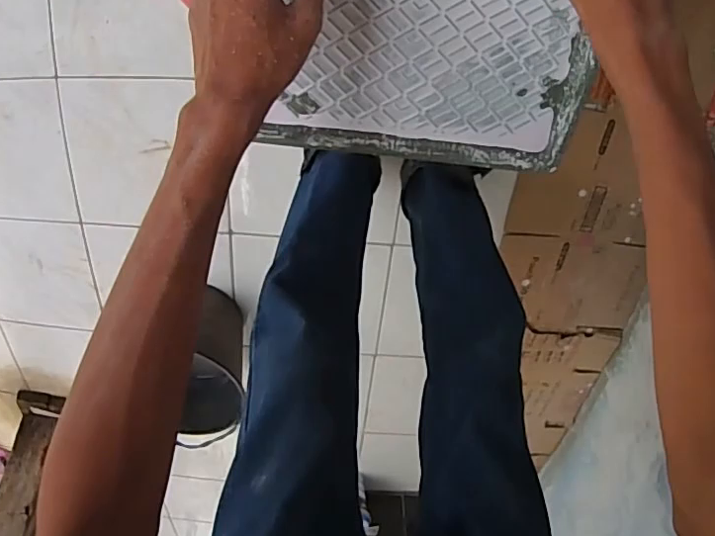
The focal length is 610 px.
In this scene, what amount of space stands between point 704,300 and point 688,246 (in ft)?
0.093

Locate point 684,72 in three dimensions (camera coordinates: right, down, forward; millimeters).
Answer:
(167, -101, 269)

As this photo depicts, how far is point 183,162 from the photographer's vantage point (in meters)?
0.334

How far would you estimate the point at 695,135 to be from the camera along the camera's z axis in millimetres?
266

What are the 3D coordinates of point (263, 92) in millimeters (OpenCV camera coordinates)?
(-56, -102, 343)

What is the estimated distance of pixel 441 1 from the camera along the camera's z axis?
1.386 ft

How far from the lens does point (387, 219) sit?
1.123 m

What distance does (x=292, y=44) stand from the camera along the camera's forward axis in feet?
1.128

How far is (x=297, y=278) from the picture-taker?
617 mm

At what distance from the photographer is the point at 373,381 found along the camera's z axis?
1376 mm

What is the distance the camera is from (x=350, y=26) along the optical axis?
436mm

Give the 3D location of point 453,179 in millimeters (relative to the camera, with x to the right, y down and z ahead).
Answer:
(137, -128, 863)

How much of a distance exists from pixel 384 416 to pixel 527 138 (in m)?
1.055

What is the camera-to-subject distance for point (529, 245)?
1.126 meters
